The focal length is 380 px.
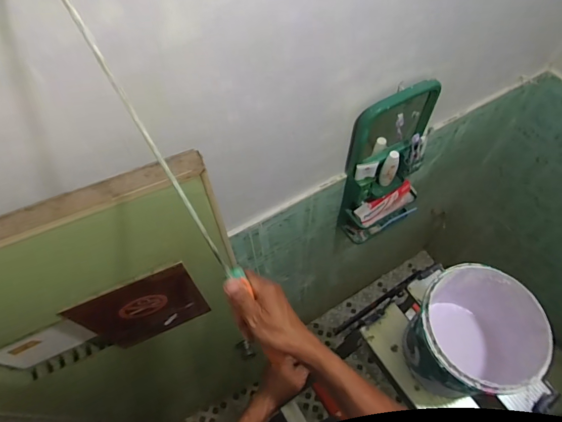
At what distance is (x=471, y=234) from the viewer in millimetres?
2016

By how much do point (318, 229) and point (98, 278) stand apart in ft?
2.655

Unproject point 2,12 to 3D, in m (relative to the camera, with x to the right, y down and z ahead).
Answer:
(-0.286, -0.205, 0.411)

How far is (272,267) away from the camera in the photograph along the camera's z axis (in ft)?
4.365

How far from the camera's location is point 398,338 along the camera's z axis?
2.103 ft

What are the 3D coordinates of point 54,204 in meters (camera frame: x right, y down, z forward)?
(-0.284, -0.009, 0.498)

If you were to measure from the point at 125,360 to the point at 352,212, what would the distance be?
1600 mm

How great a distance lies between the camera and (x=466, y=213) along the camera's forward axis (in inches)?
77.97

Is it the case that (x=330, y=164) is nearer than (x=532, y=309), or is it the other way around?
(x=532, y=309)

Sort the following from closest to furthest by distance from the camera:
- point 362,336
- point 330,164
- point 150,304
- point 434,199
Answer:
point 362,336
point 150,304
point 330,164
point 434,199

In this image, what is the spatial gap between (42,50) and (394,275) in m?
2.526

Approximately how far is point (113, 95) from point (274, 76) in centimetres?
28.3

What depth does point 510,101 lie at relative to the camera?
1512mm

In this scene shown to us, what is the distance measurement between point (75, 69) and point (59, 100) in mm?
52

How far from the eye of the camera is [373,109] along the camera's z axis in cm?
87.7

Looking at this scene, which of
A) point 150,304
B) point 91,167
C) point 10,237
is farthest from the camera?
point 150,304

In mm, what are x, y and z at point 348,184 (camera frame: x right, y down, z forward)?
(205, -78, 1114)

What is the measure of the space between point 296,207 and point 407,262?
5.964 feet

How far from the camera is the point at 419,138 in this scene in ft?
3.474

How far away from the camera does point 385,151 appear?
1.082m

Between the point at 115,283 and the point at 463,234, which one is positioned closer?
the point at 115,283

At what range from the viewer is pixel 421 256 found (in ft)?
8.650

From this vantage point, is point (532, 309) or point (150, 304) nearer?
point (532, 309)
